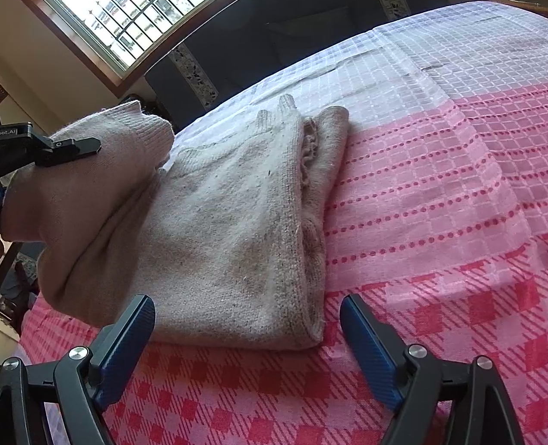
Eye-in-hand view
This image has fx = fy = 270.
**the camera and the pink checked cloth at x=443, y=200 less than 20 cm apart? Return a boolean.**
true

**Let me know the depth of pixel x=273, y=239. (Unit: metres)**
Looks like 0.136 m.

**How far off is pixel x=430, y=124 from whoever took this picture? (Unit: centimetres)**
Roughly 16.5 cm.

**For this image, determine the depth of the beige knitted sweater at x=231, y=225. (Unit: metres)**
0.162 m, roughly.

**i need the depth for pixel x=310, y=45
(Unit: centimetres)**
88.3 cm.

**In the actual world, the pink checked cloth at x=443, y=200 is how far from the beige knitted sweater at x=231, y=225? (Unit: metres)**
Estimated: 0.126 m.

